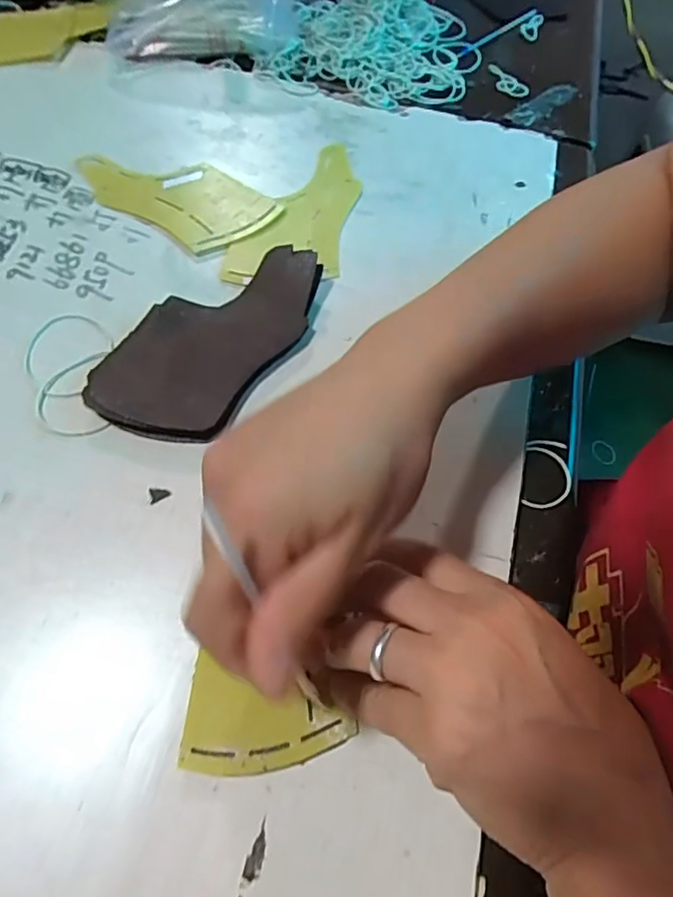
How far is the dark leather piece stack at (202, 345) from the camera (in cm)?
32.4
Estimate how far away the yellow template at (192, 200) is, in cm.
39.2
